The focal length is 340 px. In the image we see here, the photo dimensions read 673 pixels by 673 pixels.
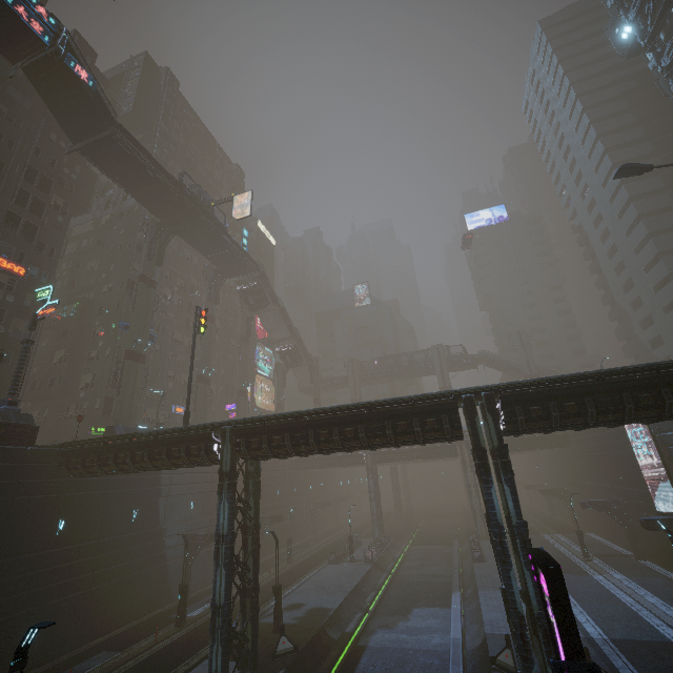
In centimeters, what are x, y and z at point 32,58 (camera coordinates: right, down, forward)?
(-2477, -2263, 2738)

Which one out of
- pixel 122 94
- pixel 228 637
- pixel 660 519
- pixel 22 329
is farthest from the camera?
pixel 122 94

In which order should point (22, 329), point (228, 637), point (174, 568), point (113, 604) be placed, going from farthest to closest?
point (22, 329)
point (174, 568)
point (113, 604)
point (228, 637)

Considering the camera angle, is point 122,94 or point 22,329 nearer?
point 22,329

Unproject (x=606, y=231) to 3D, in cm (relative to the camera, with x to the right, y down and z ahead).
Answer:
(4241, -1645, 5291)

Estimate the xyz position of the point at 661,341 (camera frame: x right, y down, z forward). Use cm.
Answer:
(4316, 63, 4462)

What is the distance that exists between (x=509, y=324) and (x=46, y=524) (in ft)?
261

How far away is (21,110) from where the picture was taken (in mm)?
35094

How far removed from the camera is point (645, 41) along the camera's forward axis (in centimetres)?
3416

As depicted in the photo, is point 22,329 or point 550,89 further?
point 550,89

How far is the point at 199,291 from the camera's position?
5759 cm

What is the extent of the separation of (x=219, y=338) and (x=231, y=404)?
12.0 metres

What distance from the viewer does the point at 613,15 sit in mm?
39562

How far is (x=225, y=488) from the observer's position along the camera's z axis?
1839 cm

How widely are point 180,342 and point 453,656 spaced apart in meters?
47.5

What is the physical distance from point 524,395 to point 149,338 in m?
38.0

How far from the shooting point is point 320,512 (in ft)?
200

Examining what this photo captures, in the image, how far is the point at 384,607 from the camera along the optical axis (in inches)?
1064

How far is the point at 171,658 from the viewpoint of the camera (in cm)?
1916

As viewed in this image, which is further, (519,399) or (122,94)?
(122,94)

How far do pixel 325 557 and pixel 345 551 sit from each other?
254cm

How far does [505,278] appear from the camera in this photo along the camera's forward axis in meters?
78.2

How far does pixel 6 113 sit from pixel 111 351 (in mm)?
25762
